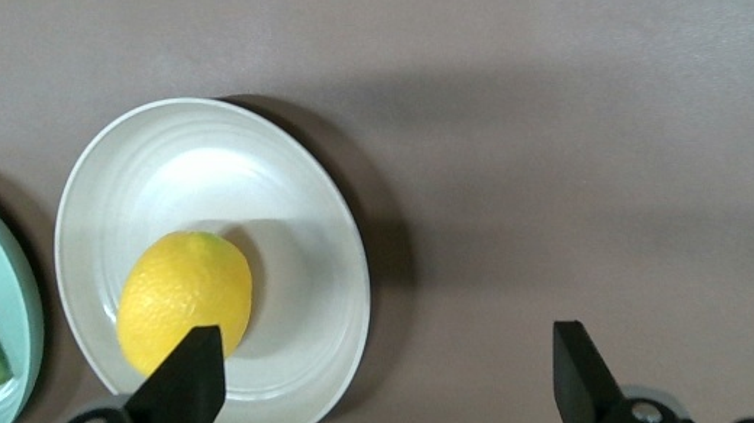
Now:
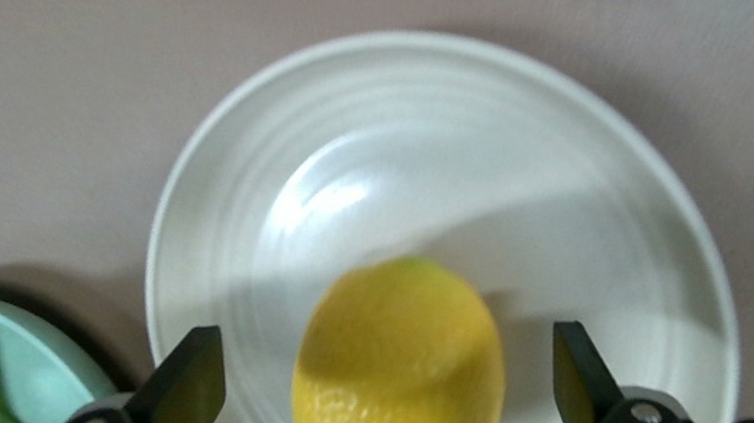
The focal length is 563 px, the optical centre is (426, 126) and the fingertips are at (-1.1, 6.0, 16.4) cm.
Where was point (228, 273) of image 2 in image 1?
[116, 211]
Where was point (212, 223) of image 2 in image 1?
[112, 177]
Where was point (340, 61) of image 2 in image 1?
[203, 106]
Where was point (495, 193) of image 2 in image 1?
[277, 208]
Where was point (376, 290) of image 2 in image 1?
[176, 249]
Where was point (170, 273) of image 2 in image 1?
[77, 202]
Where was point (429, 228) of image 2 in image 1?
[239, 217]
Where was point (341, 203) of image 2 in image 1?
[193, 186]
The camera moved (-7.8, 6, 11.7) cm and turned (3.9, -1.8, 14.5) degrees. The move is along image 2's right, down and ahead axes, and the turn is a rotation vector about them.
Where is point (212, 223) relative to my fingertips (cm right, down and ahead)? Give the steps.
Match in image 1: (112, 177)
Lens distortion: small
With the camera's turn undone = (112, 177) rotated by (-3.9, 1.8, -14.5) degrees = (158, 289)
Shift in y = 289 − 223 = 66 px
Pixels from centre = 289 − 126 = 163 px
Depth = (focal length × move down − pixels from centre × move ahead) ÷ shift = (563 × 6 − 163 × 11.7) ÷ 66 = (3378 − 1907.1) ÷ 66 = 1470.9 ÷ 66 = 22.3 cm
Right of the camera = (x − centre x) × depth ÷ focal length = (212 − 426) × 22.3 ÷ 563 = -8.5 cm
Down from the camera = (y − centre y) × depth ÷ focal length = (223 − 126) × 22.3 ÷ 563 = 3.8 cm
Offset = (right, down, depth) − fingertips = (-8.5, 3.8, 22.3) − (-1.1, 6.0, 16.4) = (-7.4, -2.2, 5.9) cm
Between the fingers? no
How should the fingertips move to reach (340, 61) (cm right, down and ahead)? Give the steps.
Match in image 1: (203, 106)
Lens distortion: small
With the camera's turn undone = (203, 106) rotated by (-3.9, 1.8, -14.5) degrees = (229, 198)
Shift in y = 198 − 61 = 137 px
Pixels from centre = 198 − 126 = 72 px
Depth = (focal length × move down − pixels from centre × move ahead) ÷ shift = (563 × 6 − 72 × 11.7) ÷ 137 = (3378 − 842.4) ÷ 137 = 2535.6 ÷ 137 = 18.5 cm
Right of the camera = (x − centre x) × depth ÷ focal length = (340 − 426) × 18.5 ÷ 563 = -2.8 cm
Down from the camera = (y − centre y) × depth ÷ focal length = (61 − 126) × 18.5 ÷ 563 = -2.1 cm
Offset = (right, down, depth) − fingertips = (-2.8, -2.1, 18.5) − (-1.1, 6.0, 16.4) = (-1.7, -8.1, 2.1) cm
Between the fingers? no
